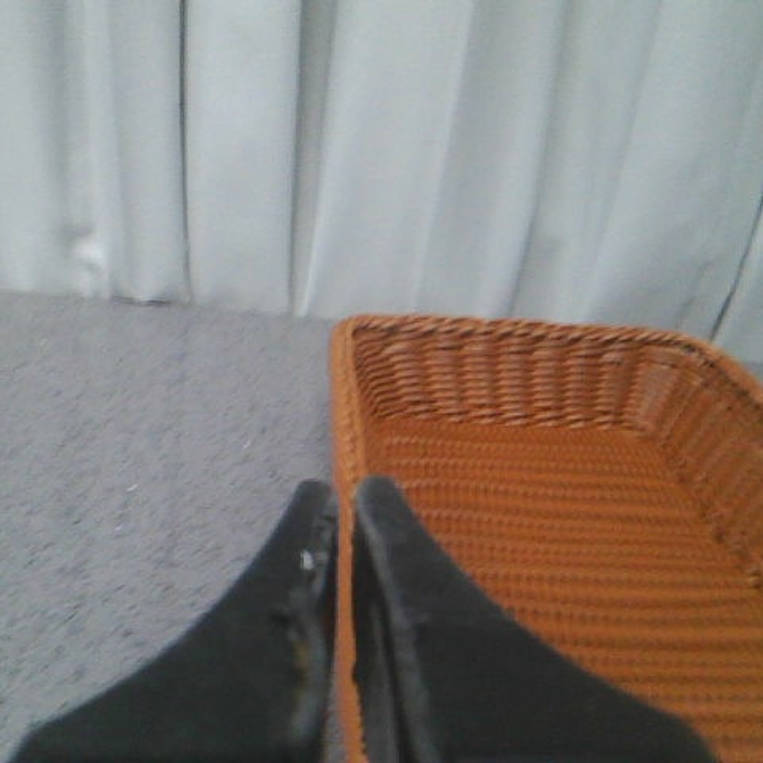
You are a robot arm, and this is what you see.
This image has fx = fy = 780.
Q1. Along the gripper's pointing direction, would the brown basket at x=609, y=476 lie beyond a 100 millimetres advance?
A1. yes

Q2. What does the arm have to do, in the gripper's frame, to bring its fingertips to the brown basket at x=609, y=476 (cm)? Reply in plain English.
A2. The fingertips will meet the brown basket at x=609, y=476 after a gripper-frame move of 15.5 centimetres to the right, 15.1 centimetres down and 29.3 centimetres forward.

